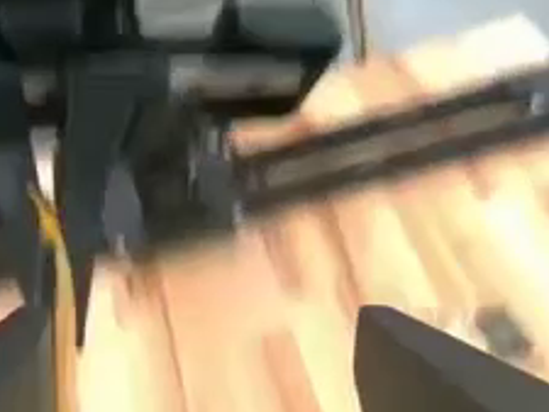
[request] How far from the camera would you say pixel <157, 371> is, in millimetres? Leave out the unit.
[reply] 612
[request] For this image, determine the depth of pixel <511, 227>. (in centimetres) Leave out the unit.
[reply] 67.8
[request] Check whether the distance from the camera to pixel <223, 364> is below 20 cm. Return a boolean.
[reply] False
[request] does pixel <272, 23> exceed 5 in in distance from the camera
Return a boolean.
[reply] True
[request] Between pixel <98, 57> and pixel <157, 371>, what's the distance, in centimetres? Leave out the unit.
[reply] 42.8
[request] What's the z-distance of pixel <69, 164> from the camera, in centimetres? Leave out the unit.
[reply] 20.9
